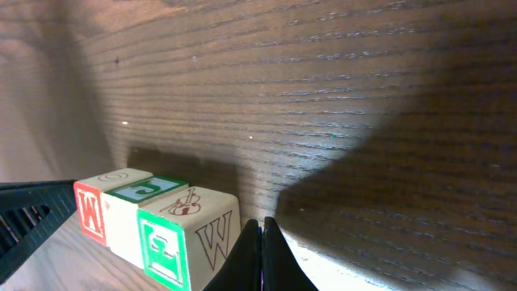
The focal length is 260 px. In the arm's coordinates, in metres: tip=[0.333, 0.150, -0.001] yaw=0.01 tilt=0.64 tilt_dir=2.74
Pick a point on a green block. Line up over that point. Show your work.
Green block: at (162, 237)
Where the gripper would land: (271, 228)
Offset right in the image ≈ -0.029 m
Offset up in the image ≈ 0.000 m
Image right, in the arm's axes = (cos(yaw), sin(yaw)) = (cos(0.01), sin(0.01)) = (1.000, 0.010)
Image up, in the arm's axes = (-sin(yaw), cos(yaw)) = (-0.010, 1.000)
Move = offset right × image right + offset up × image up = -0.029 × (1.000, 0.010) + 0.000 × (-0.010, 1.000) = (-0.029, 0.000) m
New position = tip + move = (0.333, 0.150) + (-0.029, 0.000) = (0.304, 0.150) m
Length of the move = √((-0.029)² + 0.000²) = 0.029 m
Lined up before moving (within 0.02 m)? 0.029 ≥ 0.02, so no
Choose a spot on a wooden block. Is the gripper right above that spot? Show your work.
Wooden block: at (90, 187)
Where the gripper would land: (271, 228)
Offset right in the image ≈ -0.084 m
Offset up in the image ≈ 0.008 m
Image right, in the arm's axes = (cos(yaw), sin(yaw)) = (cos(0.01), sin(0.01)) = (1.000, 0.010)
Image up, in the arm's axes = (-sin(yaw), cos(yaw)) = (-0.010, 1.000)
Move = offset right × image right + offset up × image up = -0.084 × (1.000, 0.010) + 0.008 × (-0.010, 1.000) = (-0.084, 0.007) m
New position = tip + move = (0.333, 0.150) + (-0.084, 0.007) = (0.249, 0.157) m
Length of the move = √((-0.084)² + 0.007²) = 0.084 m
Lined up (within 0.02 m)? 0.084 ≥ 0.02, so no
